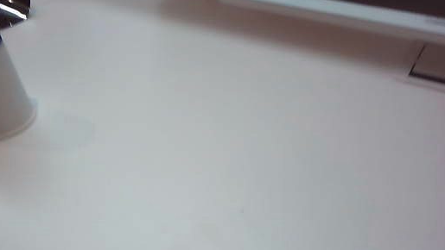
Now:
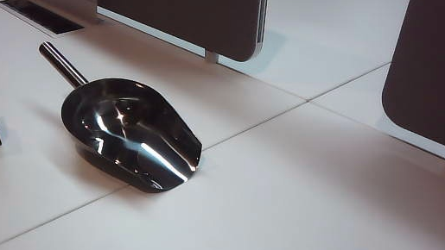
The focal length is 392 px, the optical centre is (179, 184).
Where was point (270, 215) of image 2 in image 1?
[84, 29]
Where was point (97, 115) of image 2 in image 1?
out of view
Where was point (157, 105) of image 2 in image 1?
out of view
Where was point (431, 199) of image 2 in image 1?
[190, 10]
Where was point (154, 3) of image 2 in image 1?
out of view
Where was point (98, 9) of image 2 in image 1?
out of view
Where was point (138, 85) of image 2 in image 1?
out of view
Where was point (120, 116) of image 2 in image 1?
out of view
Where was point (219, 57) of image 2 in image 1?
out of view
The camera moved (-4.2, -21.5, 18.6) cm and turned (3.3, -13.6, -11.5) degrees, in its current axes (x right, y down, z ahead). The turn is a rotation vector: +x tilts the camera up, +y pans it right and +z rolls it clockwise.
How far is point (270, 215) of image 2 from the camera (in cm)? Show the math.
Match in image 1: (84, 29)
Lens distortion: small
With the camera's turn undone = (84, 29) rotated by (-3.3, 13.6, 11.5) degrees = (208, 51)
Parallax in y = 51 - 215 = -164 px
Pixels from centre = 51 - 184 = -133 px
Depth = (focal length * move down - pixels from centre * move ahead) / parallax = (392 * (-21.5) - (-133) * 18.6) / (-164) = (-8428 - (-2473.8)) / (-164) = -5954.2 / (-164) = 36.3 cm
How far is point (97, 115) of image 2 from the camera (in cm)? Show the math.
Match in image 1: out of view, so can't triangulate
Depth ≈ 46.3 cm
